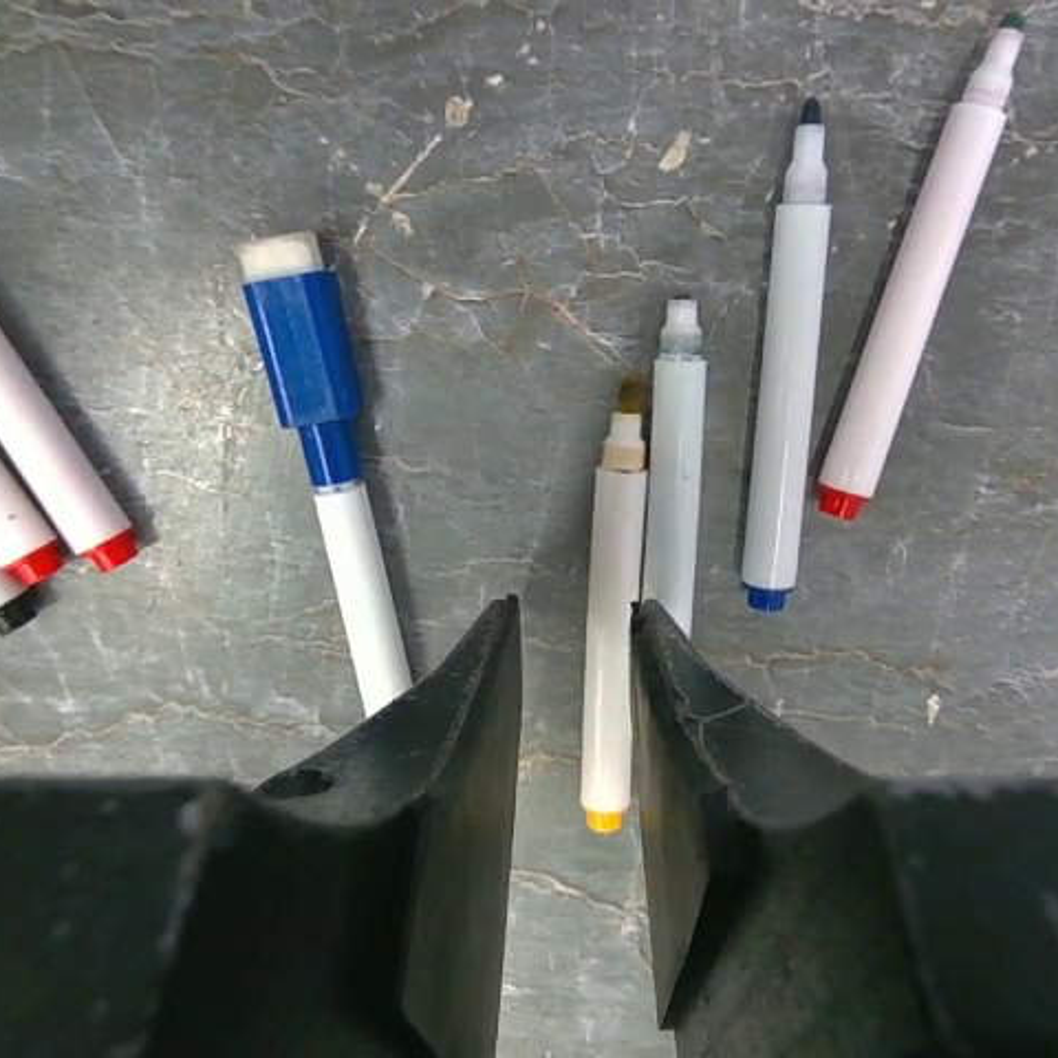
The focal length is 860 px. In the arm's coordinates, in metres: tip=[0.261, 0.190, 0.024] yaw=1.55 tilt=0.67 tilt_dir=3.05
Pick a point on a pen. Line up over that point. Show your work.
Pen: at (975, 122)
Spot straight below the gripper: (571, 603)
Gap right in the picture ≈ 0.065 m
Gap up in the picture ≈ 0.084 m
Picture right, in the arm's axes = (cos(yaw), sin(yaw)) = (cos(1.55), sin(1.55)) = (0.021, 1.000)
Picture up, in the arm's axes = (-sin(yaw), cos(yaw)) = (-1.000, 0.021)
Move = gap right * picture right + gap up * picture up = 0.065 * (0.021, 1.000) + 0.084 * (-1.000, 0.021) = (-0.083, 0.067) m
Goal = tip + move = (0.261, 0.190) + (-0.083, 0.067) = (0.178, 0.257) m
Distance to move = sqrt((-0.083)^2 + 0.067^2) = 0.107 m
Lined up before the move (within 0.02 m)? 0.107 >= 0.02, so no
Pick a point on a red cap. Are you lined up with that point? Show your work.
Red cap: at (117, 549)
Spot straight below the gripper: (571, 603)
Gap right in the picture ≈ -0.079 m
Gap up in the picture ≈ 0.013 m
Picture right, in the arm's axes = (cos(yaw), sin(yaw)) = (cos(1.55), sin(1.55)) = (0.021, 1.000)
Picture up, in the arm's axes = (-sin(yaw), cos(yaw)) = (-1.000, 0.021)
Move = gap right * picture right + gap up * picture up = -0.079 * (0.021, 1.000) + 0.013 * (-1.000, 0.021) = (-0.015, -0.079) m
Goal = tip + move = (0.261, 0.190) + (-0.015, -0.079) = (0.246, 0.111) m
Distance to move = sqrt((-0.015)^2 + (-0.079)^2) = 0.080 m
Lined up (within 0.02 m)? 0.080 >= 0.02, so no
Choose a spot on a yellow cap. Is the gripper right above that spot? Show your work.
Yellow cap: at (602, 821)
Spot straight below the gripper: (571, 603)
Gap right in the picture ≈ 0.006 m
Gap up in the picture ≈ -0.042 m
Picture right, in the arm's axes = (cos(yaw), sin(yaw)) = (cos(1.55), sin(1.55)) = (0.021, 1.000)
Picture up, in the arm's axes = (-sin(yaw), cos(yaw)) = (-1.000, 0.021)
Move = gap right * picture right + gap up * picture up = 0.006 * (0.021, 1.000) + (-0.042) * (-1.000, 0.021) = (0.042, 0.005) m
Goal = tip + move = (0.261, 0.190) + (0.042, 0.005) = (0.303, 0.195) m
Distance to move = sqrt(0.042^2 + 0.005^2) = 0.042 m
Lined up (within 0.02 m)? 0.042 >= 0.02, so no
